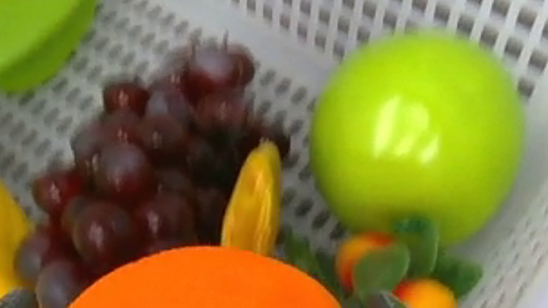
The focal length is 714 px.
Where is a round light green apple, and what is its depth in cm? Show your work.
Pixel: (416, 134)
Edges: (312, 117), (523, 153)
Size in the image = √((523 - 312)² + (153 - 117)²) = 214 px
Real size ≈ 7.6 cm
Depth = focal length · real size / size in the image = 714 · 7.6 / 214 = 25.4 cm
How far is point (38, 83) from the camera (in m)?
0.359
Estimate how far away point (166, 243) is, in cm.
23.1
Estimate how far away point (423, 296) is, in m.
0.228
